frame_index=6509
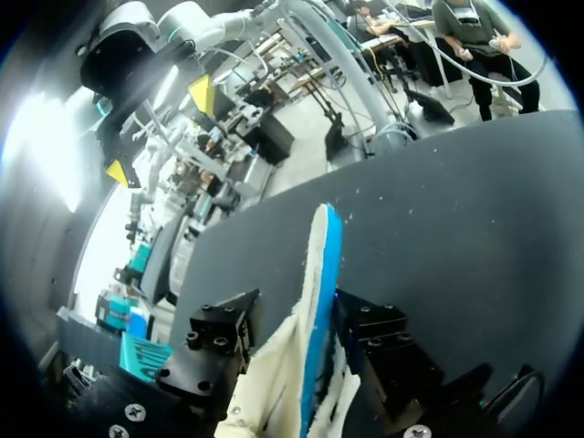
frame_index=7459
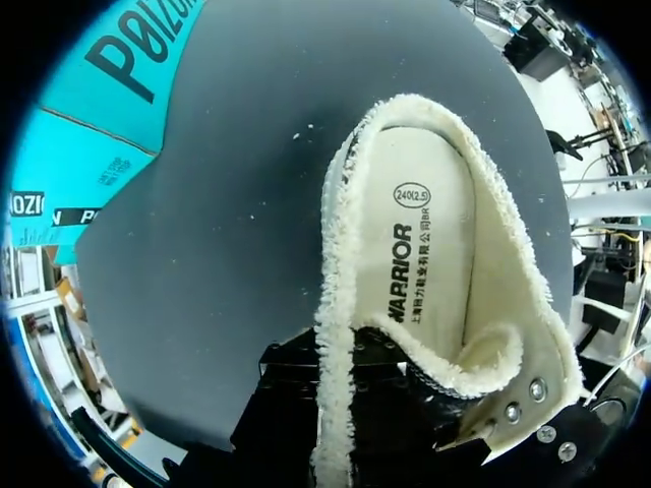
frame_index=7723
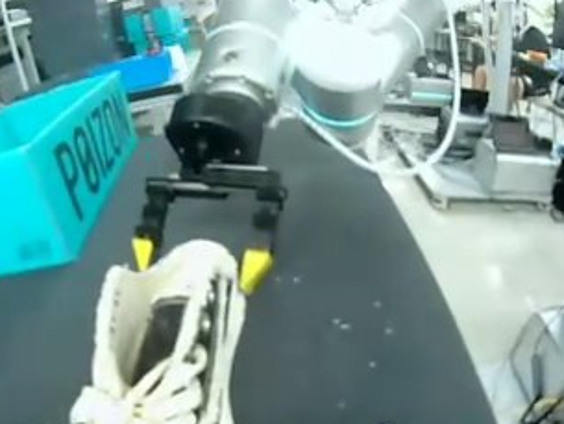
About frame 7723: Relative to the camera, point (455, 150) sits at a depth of 227.0 centimeters.
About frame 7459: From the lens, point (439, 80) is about 12.4 centimeters away.
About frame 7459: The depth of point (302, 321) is 13.2 centimeters.
